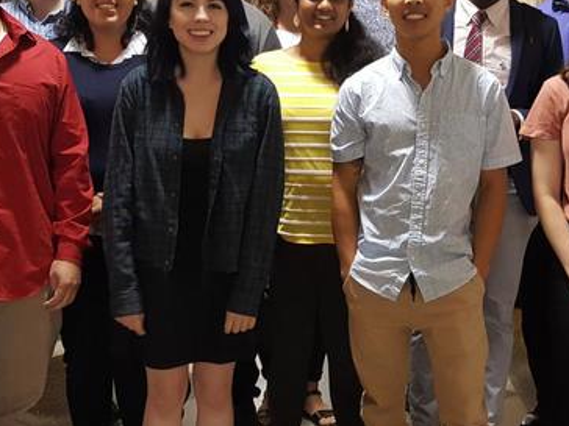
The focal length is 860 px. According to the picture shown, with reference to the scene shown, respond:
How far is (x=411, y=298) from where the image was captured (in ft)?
6.94

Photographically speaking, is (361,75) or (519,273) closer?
(361,75)

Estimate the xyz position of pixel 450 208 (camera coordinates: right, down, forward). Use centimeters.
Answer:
(40, -1, 208)

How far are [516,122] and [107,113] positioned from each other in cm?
117

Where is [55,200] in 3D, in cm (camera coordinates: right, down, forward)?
(-58, -3, 219)

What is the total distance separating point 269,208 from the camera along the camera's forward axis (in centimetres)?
216

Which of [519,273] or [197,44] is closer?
[197,44]

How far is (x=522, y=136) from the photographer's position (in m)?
2.31

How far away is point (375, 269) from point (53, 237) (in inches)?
32.1

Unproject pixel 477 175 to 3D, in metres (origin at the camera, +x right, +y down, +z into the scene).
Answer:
(0.47, -0.09, 2.11)

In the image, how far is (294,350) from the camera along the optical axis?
2.45 meters

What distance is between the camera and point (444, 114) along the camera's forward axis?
2.08 m

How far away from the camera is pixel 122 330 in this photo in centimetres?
233

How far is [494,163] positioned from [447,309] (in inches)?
14.9

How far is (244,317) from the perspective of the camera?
218cm

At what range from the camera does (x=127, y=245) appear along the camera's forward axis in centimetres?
213

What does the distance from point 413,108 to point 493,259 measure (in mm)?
727

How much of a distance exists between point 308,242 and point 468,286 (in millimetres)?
463

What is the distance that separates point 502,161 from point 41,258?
3.81 feet

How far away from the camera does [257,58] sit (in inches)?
97.7
